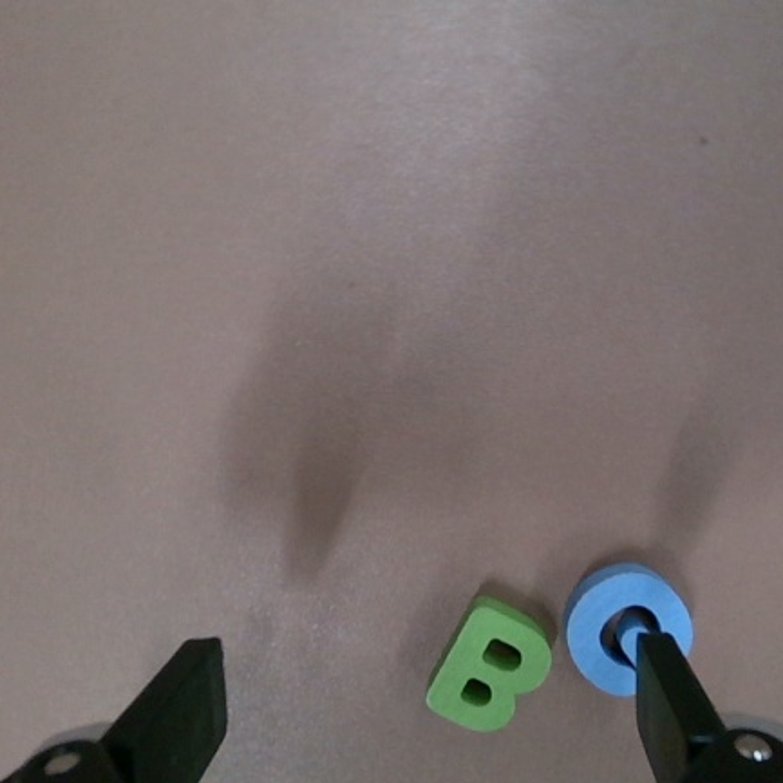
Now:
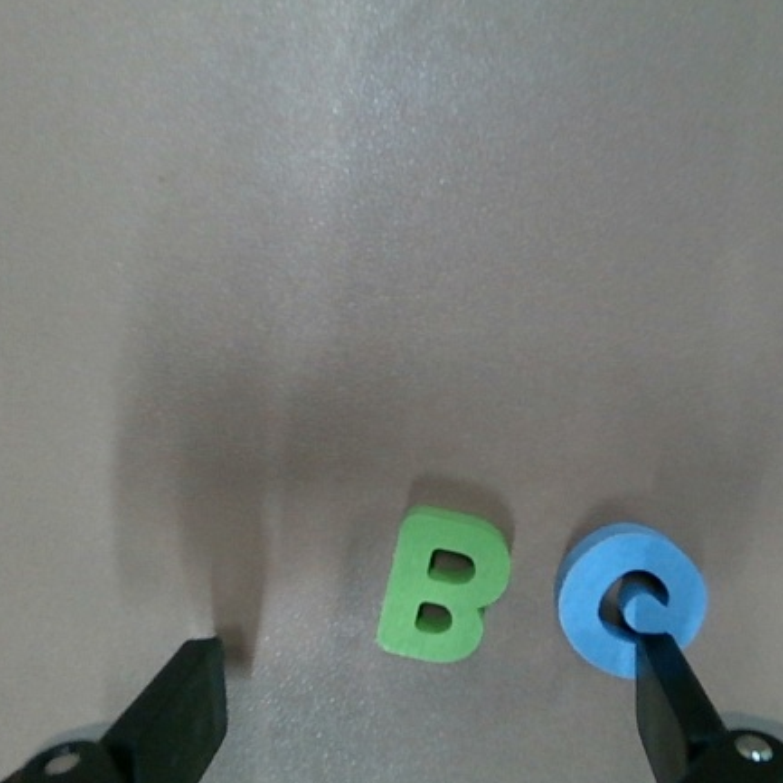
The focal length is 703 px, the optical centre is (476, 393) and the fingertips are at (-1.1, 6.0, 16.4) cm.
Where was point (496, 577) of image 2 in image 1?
[536, 672]
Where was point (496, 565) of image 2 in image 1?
[539, 662]
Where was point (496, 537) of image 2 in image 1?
[543, 638]
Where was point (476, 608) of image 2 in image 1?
[514, 693]
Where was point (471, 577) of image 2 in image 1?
[516, 667]
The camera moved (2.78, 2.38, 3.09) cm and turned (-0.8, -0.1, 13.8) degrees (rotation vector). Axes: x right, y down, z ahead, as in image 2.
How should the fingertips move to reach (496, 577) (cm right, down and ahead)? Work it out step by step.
Match in image 1: (536, 672)
Lens distortion: small
With the camera's turn undone = (536, 672) rotated by (0.8, 0.1, -13.8) degrees = (600, 639)
Disparity in x = 600 - 496 = 104 px
Pixels from centre = 600 - 476 = 124 px
Depth = (focal length · move right - pixels from centre · move ahead) / disparity = (703 · 2.78 - 124 · 3.09) / 104 = (1954.34 - 383.16) / 104 = 1571.18 / 104 = 15.1 cm
Right of the camera = (x - centre x) · depth / focal length = (496 - 476) · 15.1 / 703 = 0.4 cm
Down from the camera = (y - centre y) · depth / focal length = (577 - 393) · 15.1 / 703 = 4.0 cm
Offset = (right, down, depth) - fingertips = (0.4, 4.0, 15.1) - (-1.1, 6.0, 16.4) = (1.5, -2.0, -1.3) cm
If I closed now, would that point be between the fingertips? no
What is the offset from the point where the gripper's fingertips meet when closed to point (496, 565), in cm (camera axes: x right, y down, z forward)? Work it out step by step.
Match in image 1: (539, 662)
Lens distortion: small
With the camera's turn undone = (539, 662) rotated by (0.8, 0.1, -13.8) degrees = (601, 628)
Disparity in x = 601 - 496 = 105 px
Pixels from centre = 601 - 476 = 125 px
Depth = (focal length · move right - pixels from centre · move ahead) / disparity = (703 · 2.78 - 125 · 3.09) / 105 = (1954.34 - 386.25) / 105 = 1568.09 / 105 = 14.9 cm
Right of the camera = (x - centre x) · depth / focal length = (496 - 476) · 14.9 / 703 = 0.4 cm
Down from the camera = (y - centre y) · depth / focal length = (565 - 393) · 14.9 / 703 = 3.6 cm
Offset = (right, down, depth) - fingertips = (0.4, 3.6, 14.9) - (-1.1, 6.0, 16.4) = (1.5, -2.4, -1.5) cm
If I closed now, would that point be between the fingertips? no
